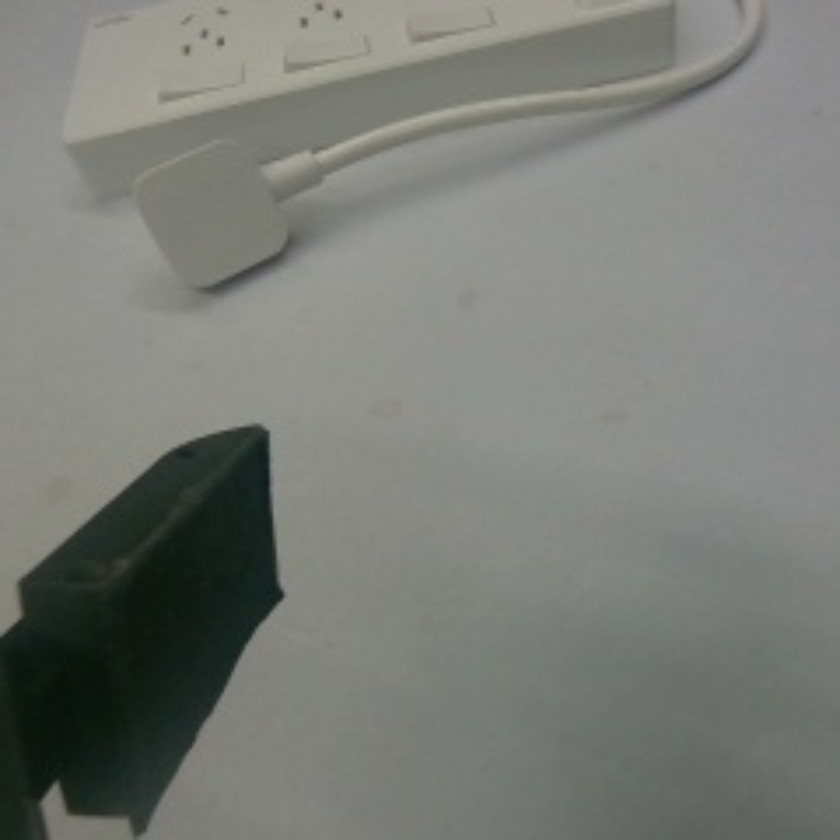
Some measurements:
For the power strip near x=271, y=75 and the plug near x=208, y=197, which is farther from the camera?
the power strip
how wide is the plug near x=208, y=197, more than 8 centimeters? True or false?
false
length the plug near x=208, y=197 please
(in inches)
approx. 2.0 inches
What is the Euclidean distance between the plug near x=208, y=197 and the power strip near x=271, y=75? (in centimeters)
approx. 6.7 centimeters
